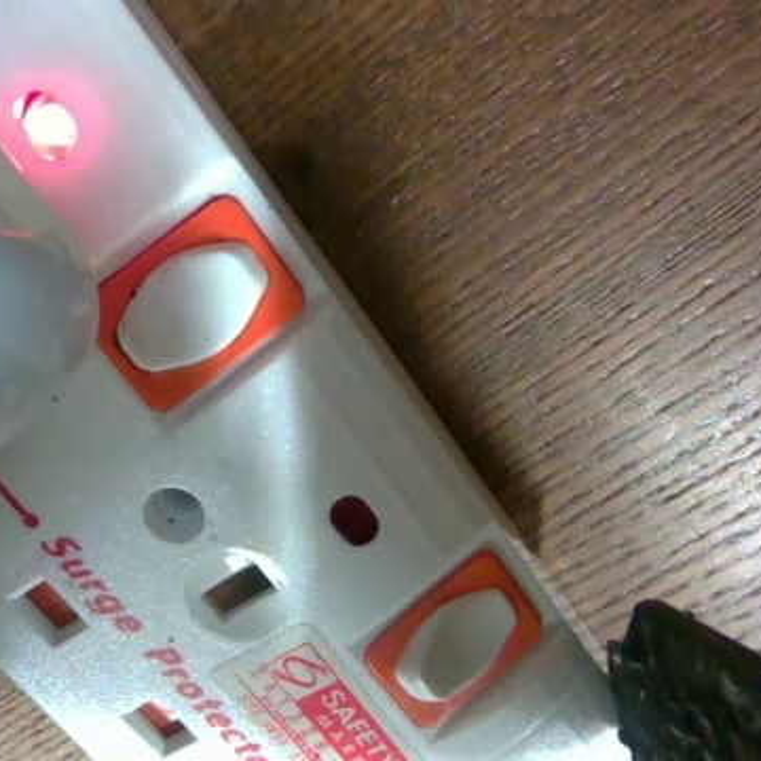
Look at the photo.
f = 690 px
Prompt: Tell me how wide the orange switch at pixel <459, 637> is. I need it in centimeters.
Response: Around 2.2 centimeters.

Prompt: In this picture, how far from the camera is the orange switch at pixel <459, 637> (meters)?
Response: Around 0.087 meters.

